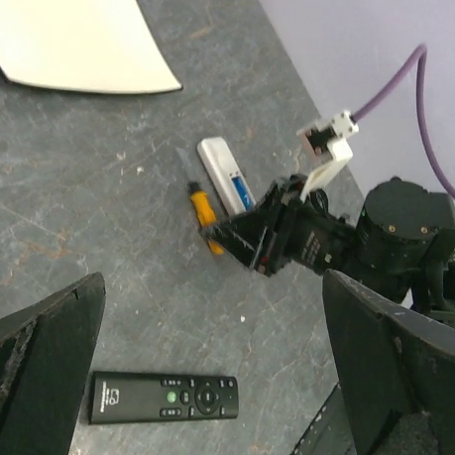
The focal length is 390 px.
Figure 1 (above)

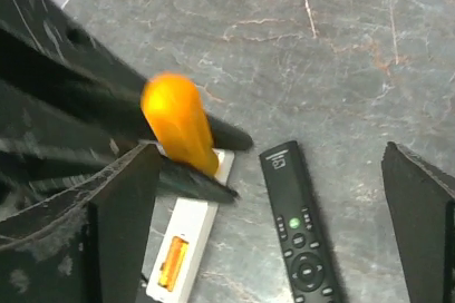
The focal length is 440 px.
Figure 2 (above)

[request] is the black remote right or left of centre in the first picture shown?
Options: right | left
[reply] left
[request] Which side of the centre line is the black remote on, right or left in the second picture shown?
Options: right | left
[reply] right
